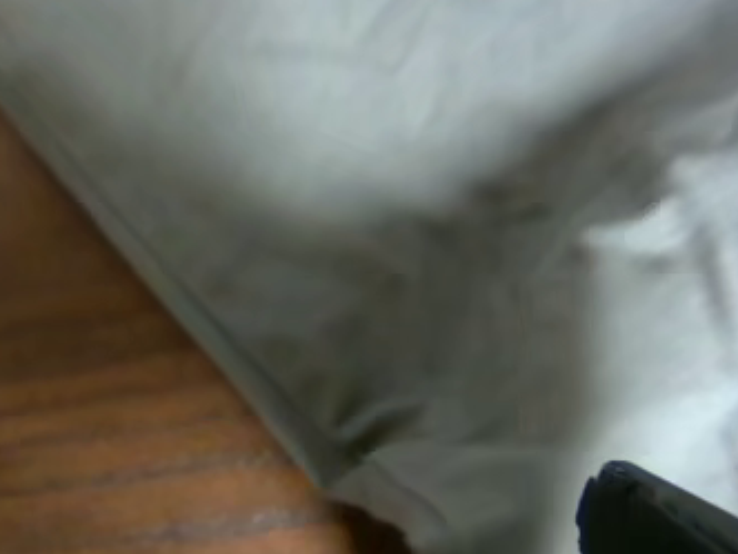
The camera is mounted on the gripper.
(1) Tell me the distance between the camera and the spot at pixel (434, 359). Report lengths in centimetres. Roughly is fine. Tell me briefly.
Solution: About 21 cm from the camera.
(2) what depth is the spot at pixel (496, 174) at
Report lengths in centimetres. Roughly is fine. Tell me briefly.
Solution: Somewhere near 23 cm.
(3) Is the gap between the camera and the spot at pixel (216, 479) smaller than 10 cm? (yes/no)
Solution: No
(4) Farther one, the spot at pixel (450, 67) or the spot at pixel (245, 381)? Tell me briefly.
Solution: Looks like the spot at pixel (450, 67).
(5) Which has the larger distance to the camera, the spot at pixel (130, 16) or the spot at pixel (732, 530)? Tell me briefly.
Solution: The spot at pixel (130, 16), I'd say.
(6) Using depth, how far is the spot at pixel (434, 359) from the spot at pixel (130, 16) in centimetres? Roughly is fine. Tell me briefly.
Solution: Somewhere around 14 cm.
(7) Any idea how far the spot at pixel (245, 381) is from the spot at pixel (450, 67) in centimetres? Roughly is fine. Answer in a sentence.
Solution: That's roughly 12 cm.
